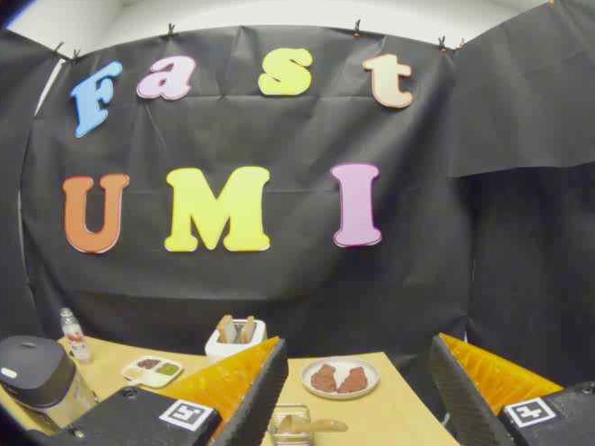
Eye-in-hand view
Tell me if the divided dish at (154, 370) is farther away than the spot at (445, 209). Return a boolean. false
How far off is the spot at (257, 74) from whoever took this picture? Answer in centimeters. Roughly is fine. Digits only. 95
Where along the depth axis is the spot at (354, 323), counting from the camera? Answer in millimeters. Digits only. 958
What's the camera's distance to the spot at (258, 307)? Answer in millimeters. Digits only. 926
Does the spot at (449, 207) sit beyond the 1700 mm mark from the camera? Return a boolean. false
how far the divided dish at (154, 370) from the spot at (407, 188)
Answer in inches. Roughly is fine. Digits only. 42
